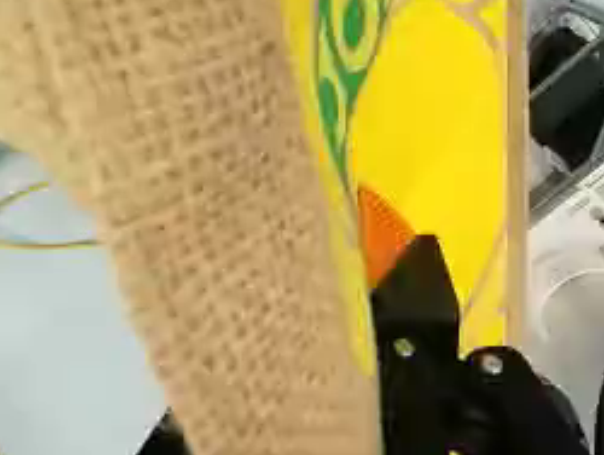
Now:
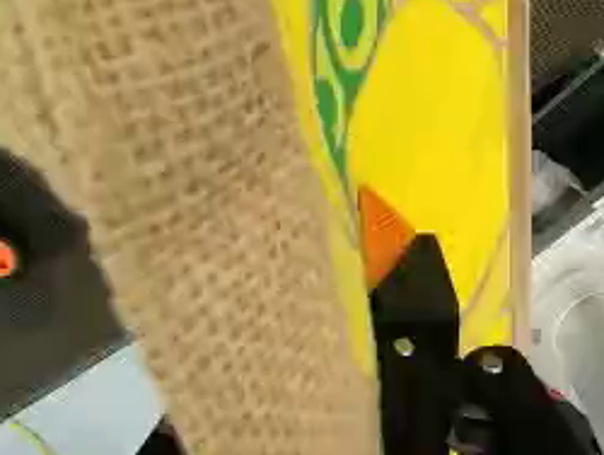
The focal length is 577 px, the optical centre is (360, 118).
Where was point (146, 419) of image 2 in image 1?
[36, 356]
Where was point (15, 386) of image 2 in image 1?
out of view
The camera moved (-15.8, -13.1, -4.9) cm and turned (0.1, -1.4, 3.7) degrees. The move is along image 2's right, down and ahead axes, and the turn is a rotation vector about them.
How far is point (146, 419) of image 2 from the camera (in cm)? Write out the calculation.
In image 1: (36, 356)
Lens distortion: small
Without the rotation = (36, 356) rotated by (-0.1, 1.4, -3.7) degrees = (70, 374)
Parallax in x = 70 − 146 = -76 px
Pixels from centre = 70 − 360 = -290 px
Depth = (focal length × move right − pixels from centre × move ahead) / parallax = (577 × (-15.8) − (-290) × (-4.9)) / (-76) = (-9116.6 − 1421) / (-76) = -10537.6 / (-76) = 138.7 cm
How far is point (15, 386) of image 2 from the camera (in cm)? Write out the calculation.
In image 1: out of view, so can't triangulate
Estimated depth ≈ 58.1 cm
